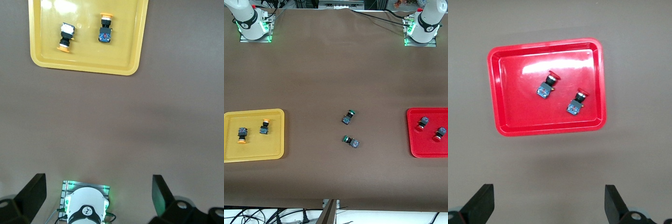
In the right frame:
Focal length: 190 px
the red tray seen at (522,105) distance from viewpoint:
0.583 m
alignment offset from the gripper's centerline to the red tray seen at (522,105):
left 0.113 m, then up 0.061 m
